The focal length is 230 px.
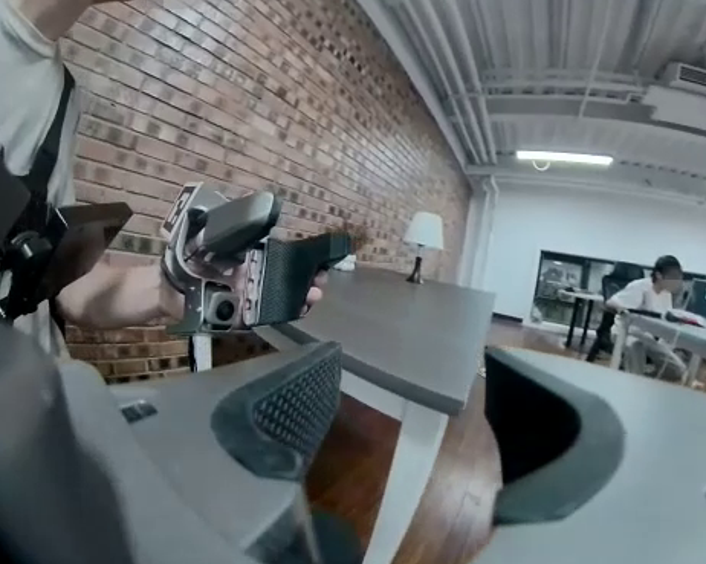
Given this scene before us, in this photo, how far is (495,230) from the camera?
134.57 inches

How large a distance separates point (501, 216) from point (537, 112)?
2.081 meters

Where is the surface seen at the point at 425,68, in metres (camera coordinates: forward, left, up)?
(1.644, -0.647, 2.178)

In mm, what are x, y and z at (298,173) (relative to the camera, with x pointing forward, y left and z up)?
(1036, 277, 506)

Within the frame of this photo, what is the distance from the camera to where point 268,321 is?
0.795ft

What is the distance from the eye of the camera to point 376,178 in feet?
4.874

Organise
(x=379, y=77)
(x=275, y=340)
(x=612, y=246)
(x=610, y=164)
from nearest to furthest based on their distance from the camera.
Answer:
(x=275, y=340)
(x=379, y=77)
(x=610, y=164)
(x=612, y=246)

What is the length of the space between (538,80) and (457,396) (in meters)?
2.783

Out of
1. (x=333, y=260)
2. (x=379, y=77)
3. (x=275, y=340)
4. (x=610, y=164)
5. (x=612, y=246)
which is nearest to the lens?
(x=333, y=260)

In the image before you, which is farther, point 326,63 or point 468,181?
point 468,181

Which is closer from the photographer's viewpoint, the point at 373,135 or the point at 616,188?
the point at 373,135

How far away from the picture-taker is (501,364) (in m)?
0.090

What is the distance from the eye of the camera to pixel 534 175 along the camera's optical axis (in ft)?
8.185

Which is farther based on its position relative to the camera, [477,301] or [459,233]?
[459,233]

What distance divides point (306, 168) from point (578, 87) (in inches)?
106.25

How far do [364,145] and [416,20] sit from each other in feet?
3.426

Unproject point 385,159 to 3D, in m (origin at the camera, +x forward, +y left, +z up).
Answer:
(1.514, -0.216, 0.889)

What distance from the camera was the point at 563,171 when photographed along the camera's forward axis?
2.219 m

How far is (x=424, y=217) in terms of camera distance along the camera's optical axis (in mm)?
1087

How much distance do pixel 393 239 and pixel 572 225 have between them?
3316 millimetres

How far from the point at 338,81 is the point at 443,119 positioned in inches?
69.78

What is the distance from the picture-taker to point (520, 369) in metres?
0.079

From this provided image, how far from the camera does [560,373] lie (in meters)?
0.066
